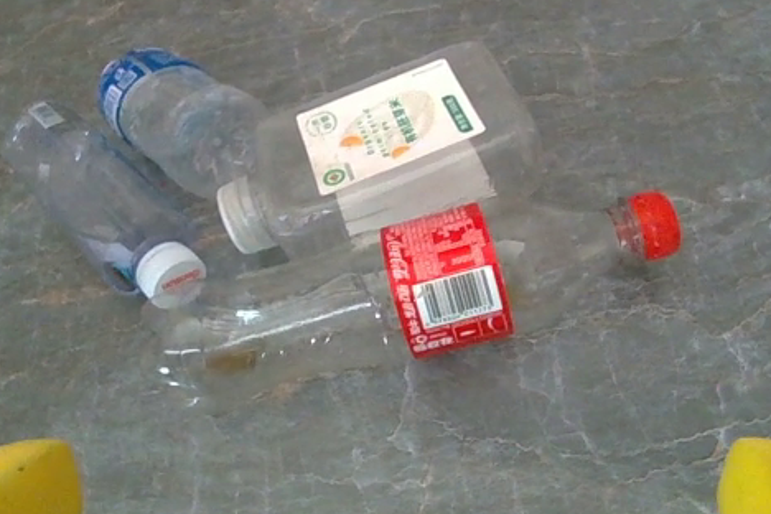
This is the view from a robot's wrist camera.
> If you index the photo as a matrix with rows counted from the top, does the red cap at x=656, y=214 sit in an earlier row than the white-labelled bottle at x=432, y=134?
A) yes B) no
B) no
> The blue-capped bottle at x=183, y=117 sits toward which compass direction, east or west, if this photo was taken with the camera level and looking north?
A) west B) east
A) west
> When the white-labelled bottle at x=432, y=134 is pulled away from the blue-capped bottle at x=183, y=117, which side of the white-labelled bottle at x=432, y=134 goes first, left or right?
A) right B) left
A) right
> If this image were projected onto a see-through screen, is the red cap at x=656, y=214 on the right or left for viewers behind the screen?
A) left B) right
A) left
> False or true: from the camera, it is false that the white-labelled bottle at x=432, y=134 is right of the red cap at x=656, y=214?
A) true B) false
A) true
